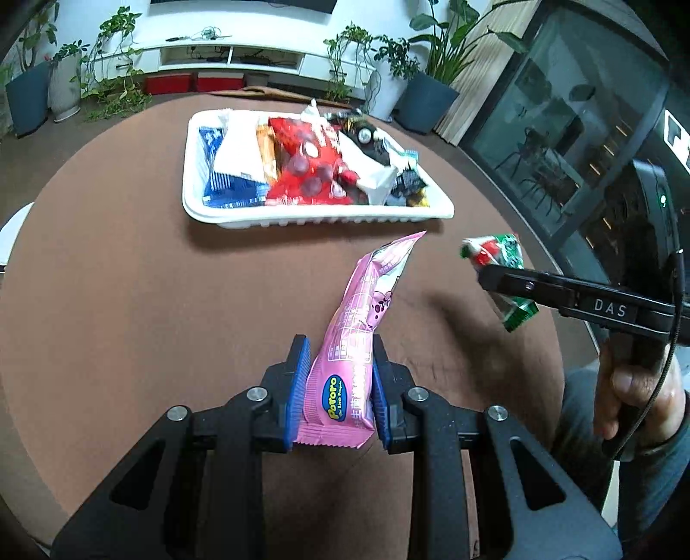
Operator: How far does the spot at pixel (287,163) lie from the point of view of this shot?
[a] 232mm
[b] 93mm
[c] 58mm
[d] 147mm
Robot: a
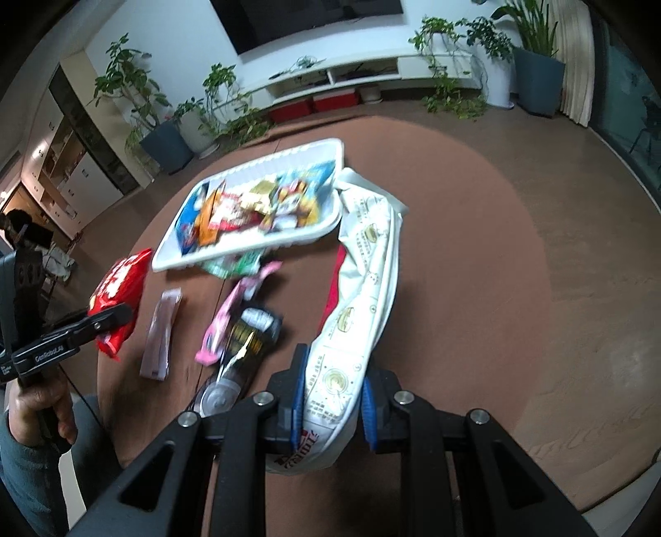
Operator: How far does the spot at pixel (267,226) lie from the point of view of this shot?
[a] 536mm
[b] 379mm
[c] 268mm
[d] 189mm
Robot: c
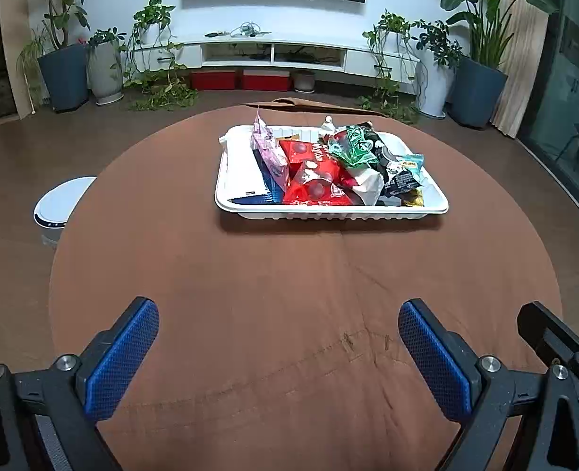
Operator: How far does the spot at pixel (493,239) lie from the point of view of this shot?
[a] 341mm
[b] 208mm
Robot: a
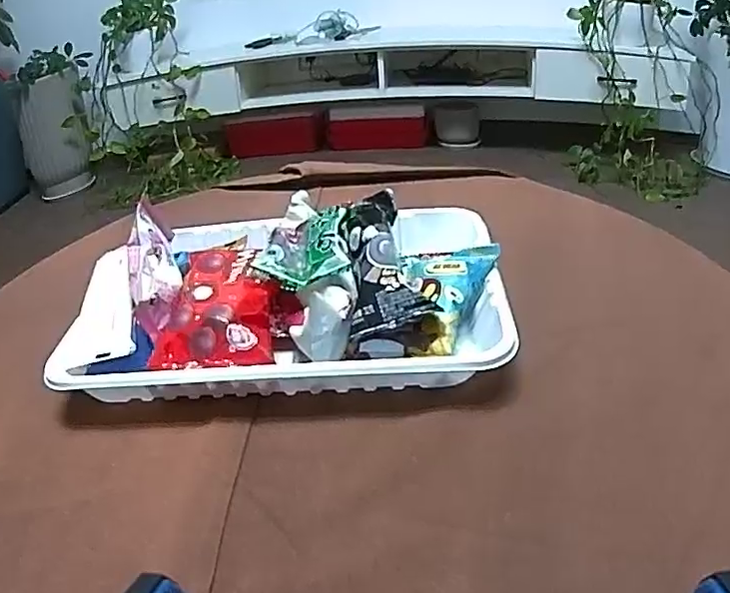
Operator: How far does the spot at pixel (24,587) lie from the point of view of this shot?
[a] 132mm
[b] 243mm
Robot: b
